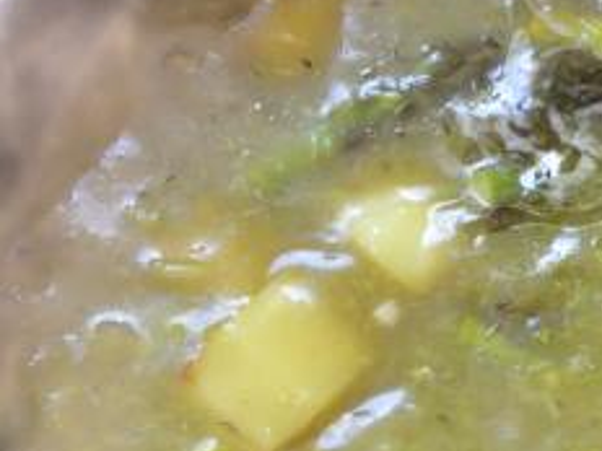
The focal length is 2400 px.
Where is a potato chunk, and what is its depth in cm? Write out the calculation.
Pixel: (276, 366)
Edges: (216, 418), (338, 314)
Span in the image = sqrt((338 - 216)^2 + (418 - 314)^2) = 160 px
Actual span: about 3.3 cm
Depth = focal length * actual span / span in the image = 2400 * 3.3 / 160 = 49.5 cm
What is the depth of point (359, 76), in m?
0.52
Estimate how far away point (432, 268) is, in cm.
50.2
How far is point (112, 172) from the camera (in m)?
0.51
